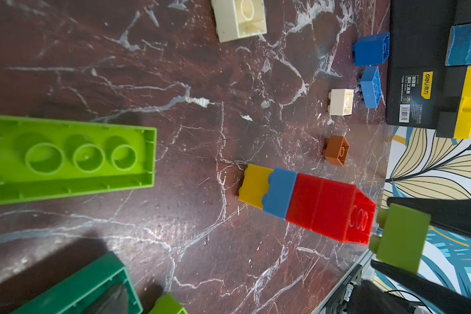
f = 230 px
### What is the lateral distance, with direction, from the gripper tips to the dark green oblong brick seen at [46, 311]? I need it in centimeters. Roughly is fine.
left: 9

